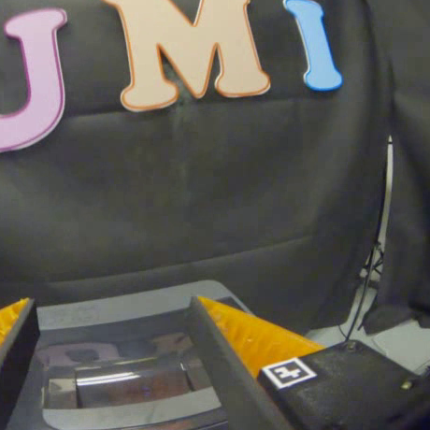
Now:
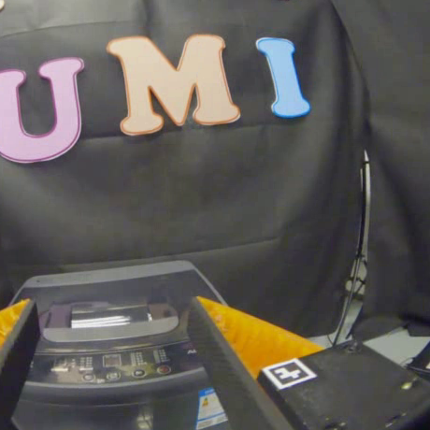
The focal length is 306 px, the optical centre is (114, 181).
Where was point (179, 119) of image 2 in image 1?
[198, 88]
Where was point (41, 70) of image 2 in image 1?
[8, 27]
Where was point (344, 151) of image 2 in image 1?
[374, 133]
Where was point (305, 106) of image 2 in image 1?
[337, 78]
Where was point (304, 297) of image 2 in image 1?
[324, 296]
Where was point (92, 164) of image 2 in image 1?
[80, 151]
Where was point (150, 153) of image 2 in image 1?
[158, 135]
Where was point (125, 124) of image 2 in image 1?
[127, 95]
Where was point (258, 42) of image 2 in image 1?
[285, 1]
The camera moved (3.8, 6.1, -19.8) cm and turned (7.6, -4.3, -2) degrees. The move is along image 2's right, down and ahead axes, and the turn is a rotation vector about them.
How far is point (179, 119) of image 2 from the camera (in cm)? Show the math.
In image 1: (198, 88)
Lens distortion: too large to triangulate
Depth by eye ≈ 74.5 cm
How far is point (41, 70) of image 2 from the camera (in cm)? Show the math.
In image 1: (8, 27)
Lens distortion: too large to triangulate
Depth by eye ≈ 74.9 cm
